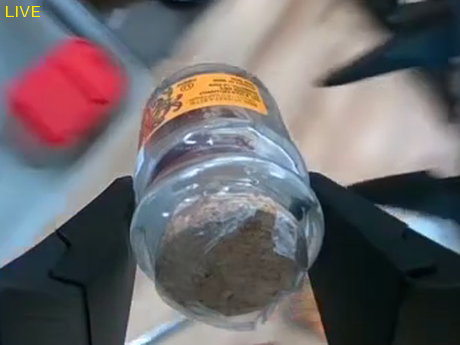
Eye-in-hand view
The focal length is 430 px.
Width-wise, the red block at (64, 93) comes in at 70 millimeters.
